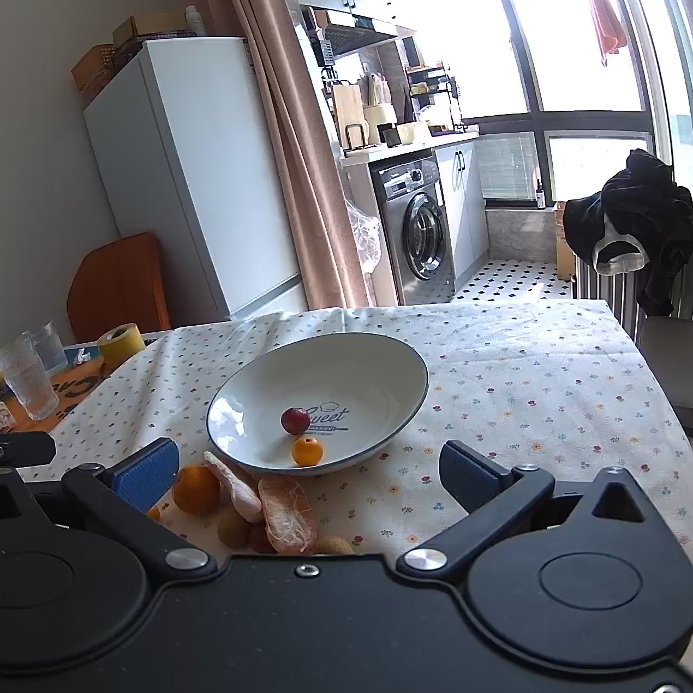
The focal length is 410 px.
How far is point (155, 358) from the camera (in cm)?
62.3
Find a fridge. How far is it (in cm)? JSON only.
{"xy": [178, 127], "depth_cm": 97.1}
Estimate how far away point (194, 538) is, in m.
0.29
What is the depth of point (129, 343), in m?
0.65
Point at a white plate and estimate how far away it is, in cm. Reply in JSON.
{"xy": [360, 386], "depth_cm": 41.1}
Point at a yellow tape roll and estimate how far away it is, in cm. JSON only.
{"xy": [124, 341], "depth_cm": 64.2}
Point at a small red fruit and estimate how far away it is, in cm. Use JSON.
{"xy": [296, 420], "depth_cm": 36.2}
